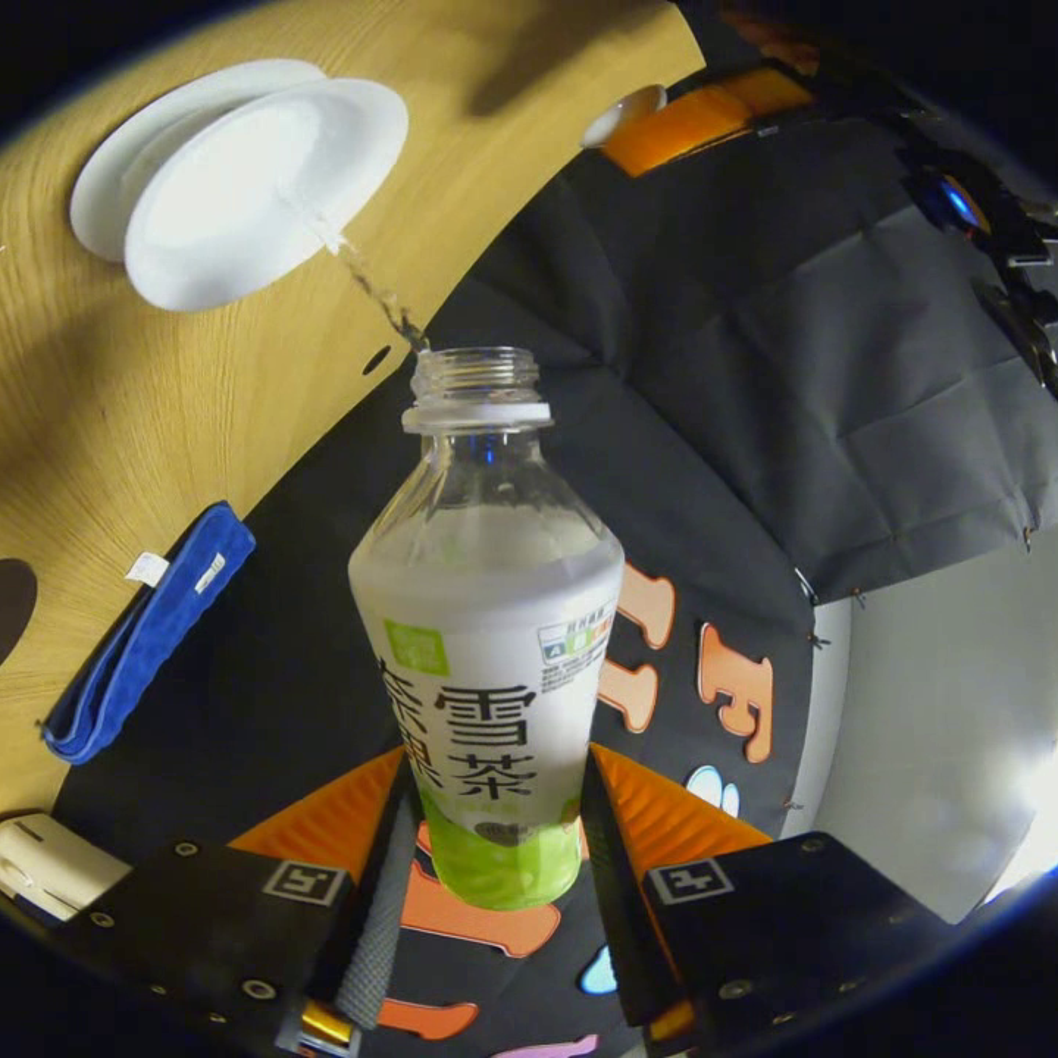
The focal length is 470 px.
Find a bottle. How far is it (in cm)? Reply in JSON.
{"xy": [487, 556], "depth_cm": 7.7}
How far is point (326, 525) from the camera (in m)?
0.56
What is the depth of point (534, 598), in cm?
7.3
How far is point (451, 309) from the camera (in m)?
0.65
